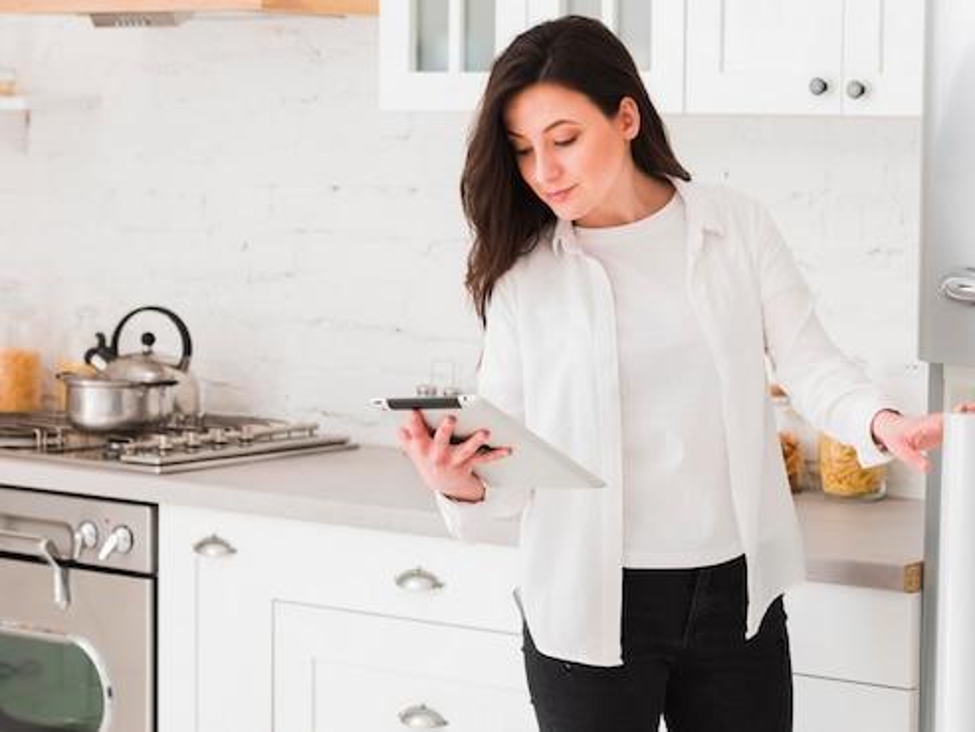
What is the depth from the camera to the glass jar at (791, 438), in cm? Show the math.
Opposite edges: (777, 385), (799, 492)
Actual span across the view ≈ 17.8 cm
Span in the image = √((799 − 777)² + (492 − 385)²) = 109 px
Focal length ≈ 2070 px
Depth = focal length × actual span ÷ span in the image = 2070 × 17.8 ÷ 109 = 338.0 cm
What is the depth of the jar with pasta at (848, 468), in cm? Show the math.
Opposite edges: (818, 466), (885, 466)
Actual span across the view ≈ 10.6 cm
Span in the image = 885 − 818 = 67 px
Depth = focal length × actual span ÷ span in the image = 2070 × 10.6 ÷ 67 = 327.5 cm
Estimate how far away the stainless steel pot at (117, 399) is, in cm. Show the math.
Opposite edges: (64, 402), (173, 410)
Actual span across the view ≈ 19.5 cm
Span in the image = √((173 − 64)² + (410 − 402)²) = 109 px
Depth = focal length × actual span ÷ span in the image = 2070 × 19.5 ÷ 109 = 370.3 cm
